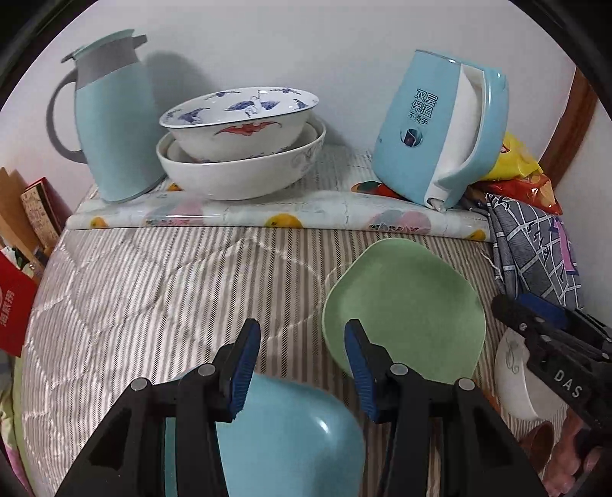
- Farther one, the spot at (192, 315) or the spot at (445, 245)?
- the spot at (445, 245)
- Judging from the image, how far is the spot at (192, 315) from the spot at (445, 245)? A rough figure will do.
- 0.29 m
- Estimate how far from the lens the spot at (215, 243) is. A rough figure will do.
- 0.23 m
